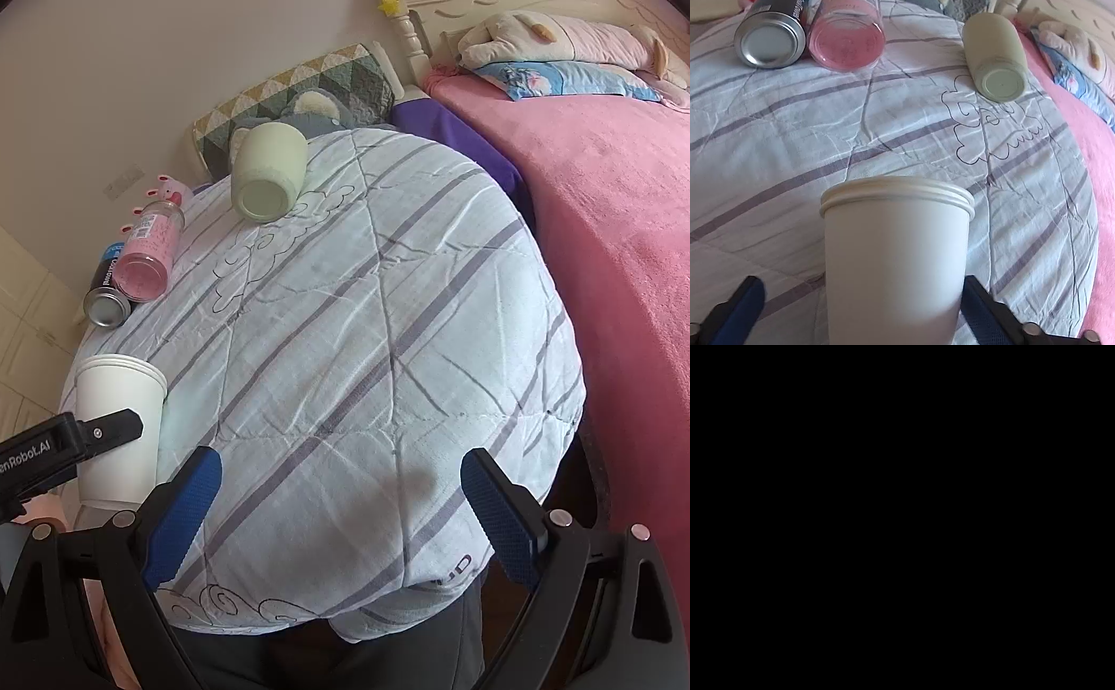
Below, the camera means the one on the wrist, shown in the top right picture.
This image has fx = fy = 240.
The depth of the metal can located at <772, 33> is 0.16 m.
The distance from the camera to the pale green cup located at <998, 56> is 0.22 m.
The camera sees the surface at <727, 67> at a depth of 0.18 m.
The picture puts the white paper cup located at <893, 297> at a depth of 0.08 m.
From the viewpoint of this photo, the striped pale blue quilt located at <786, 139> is 0.16 m away.
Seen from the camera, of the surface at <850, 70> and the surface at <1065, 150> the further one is the surface at <1065, 150>.
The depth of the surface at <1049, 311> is 0.15 m.
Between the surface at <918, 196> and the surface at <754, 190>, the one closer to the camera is the surface at <918, 196>.
